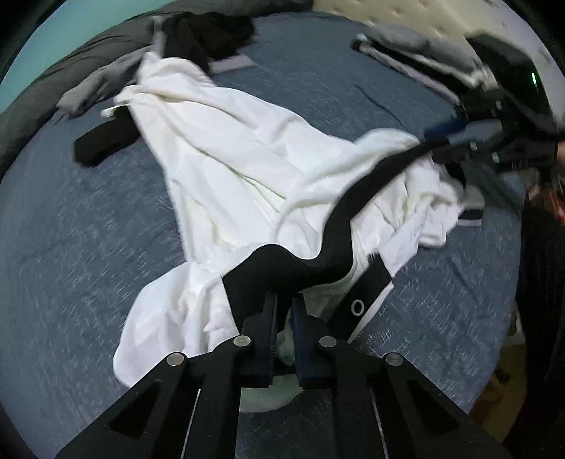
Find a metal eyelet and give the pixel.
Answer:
(357,307)

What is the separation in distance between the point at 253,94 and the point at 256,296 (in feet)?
0.965

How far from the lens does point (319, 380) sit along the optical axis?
6.3cm

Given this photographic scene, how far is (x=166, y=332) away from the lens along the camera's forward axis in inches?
4.79

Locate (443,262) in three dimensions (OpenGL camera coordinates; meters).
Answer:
(0.156, -0.022, -0.170)

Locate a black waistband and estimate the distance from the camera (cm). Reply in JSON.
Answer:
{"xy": [339, 218], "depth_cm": 14.3}

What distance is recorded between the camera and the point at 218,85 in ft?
0.913

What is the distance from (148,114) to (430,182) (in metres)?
0.325

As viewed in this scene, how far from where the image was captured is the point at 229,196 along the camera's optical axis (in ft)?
0.604

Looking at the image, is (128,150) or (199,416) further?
(128,150)

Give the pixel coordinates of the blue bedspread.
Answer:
(71, 229)

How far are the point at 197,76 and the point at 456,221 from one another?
36.3 centimetres

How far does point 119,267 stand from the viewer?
0.521 ft

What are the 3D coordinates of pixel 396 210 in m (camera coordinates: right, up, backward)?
(0.099, 0.026, -0.172)

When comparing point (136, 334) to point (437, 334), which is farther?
point (437, 334)

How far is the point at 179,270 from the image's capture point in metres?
0.149

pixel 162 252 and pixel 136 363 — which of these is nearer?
pixel 136 363

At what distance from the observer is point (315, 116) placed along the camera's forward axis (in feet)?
0.832

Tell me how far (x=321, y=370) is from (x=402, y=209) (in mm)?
162

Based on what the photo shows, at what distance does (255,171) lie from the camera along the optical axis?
19.1 centimetres

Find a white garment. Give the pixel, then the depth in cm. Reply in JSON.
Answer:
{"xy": [229, 149], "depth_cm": 19.4}
